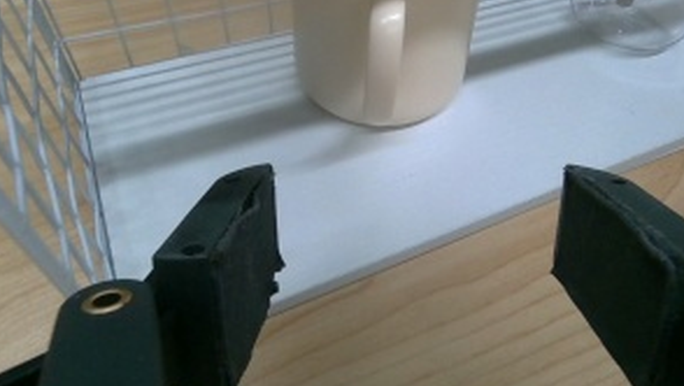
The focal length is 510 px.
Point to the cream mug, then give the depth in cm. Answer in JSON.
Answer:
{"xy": [392, 5], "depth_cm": 16.5}

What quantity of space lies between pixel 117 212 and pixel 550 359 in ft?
0.585

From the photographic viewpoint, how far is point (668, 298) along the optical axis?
6.7cm

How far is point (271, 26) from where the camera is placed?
285 millimetres

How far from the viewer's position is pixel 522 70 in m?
0.267

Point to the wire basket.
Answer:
(3,68)

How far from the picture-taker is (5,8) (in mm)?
316

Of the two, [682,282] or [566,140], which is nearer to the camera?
[682,282]

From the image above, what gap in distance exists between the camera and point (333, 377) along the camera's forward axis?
0.606 ft

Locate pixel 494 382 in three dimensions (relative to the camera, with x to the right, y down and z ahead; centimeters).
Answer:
(5.6, 6.9, 18.4)

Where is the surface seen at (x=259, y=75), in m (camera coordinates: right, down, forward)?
(-0.042, -0.060, 0.258)

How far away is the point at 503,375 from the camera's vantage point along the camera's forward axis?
18.6 centimetres

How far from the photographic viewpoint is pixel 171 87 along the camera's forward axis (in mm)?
252

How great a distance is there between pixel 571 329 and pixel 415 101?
11.4cm

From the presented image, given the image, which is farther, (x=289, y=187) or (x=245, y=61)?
(x=245, y=61)

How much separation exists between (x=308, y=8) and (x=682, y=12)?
0.202m

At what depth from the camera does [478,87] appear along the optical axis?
0.258 metres

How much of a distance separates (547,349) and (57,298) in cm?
19.0

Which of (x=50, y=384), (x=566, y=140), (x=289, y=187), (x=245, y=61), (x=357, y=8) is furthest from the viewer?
(x=245, y=61)
